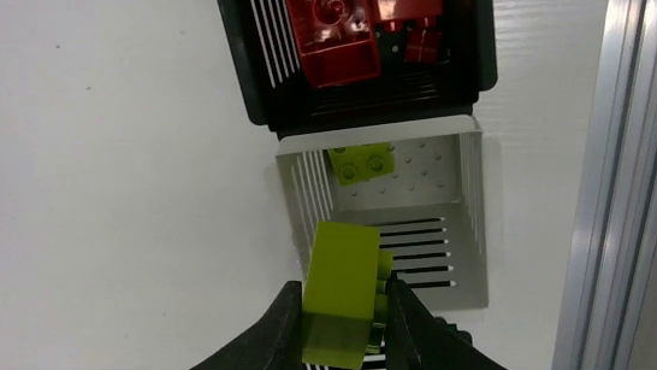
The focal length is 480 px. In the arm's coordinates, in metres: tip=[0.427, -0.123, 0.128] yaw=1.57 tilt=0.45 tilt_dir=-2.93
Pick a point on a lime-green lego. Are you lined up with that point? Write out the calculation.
Lime-green lego: pixel (343, 297)
Spot straight below the gripper: (345, 287)
Gap right in the picture: about 0.001 m
Gap up in the picture: about 0.006 m, after correcting for the viewing angle (in raw pixels, the point is below the landing spot)
Picture right, in the arm's axes = (cos(yaw), sin(yaw)) = (cos(1.57), sin(1.57)) = (0.001, 1.000)
Picture up, in the arm's axes = (-sin(yaw), cos(yaw)) = (-1.000, 0.001)
Move = gap right * picture right + gap up * picture up = 0.001 * (0.001, 1.000) + 0.006 * (-1.000, 0.001) = (-0.006, 0.001) m
New position = tip + move = (0.427, -0.123) + (-0.006, 0.001) = (0.421, -0.122) m
Distance to move = sqrt((-0.006)^2 + 0.001^2) = 0.006 m
Lined up (within 0.02 m)? 0.006 < 0.02, so yes
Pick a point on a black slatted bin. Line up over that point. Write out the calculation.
Black slatted bin: pixel (282, 103)
Spot straight below the gripper: (345, 287)
Gap right in the picture: about -0.029 m
Gap up in the picture: about 0.048 m
Picture right, in the arm's axes = (cos(yaw), sin(yaw)) = (cos(1.57), sin(1.57)) = (0.001, 1.000)
Picture up, in the arm's axes = (-sin(yaw), cos(yaw)) = (-1.000, 0.001)
Move = gap right * picture right + gap up * picture up = -0.029 * (0.001, 1.000) + 0.048 * (-1.000, 0.001) = (-0.048, -0.029) m
New position = tip + move = (0.427, -0.123) + (-0.048, -0.029) = (0.379, -0.152) m
Distance to move = sqrt((-0.048)^2 + (-0.029)^2) = 0.056 m
Lined up to begin with (within 0.02 m)? 0.056 >= 0.02, so no
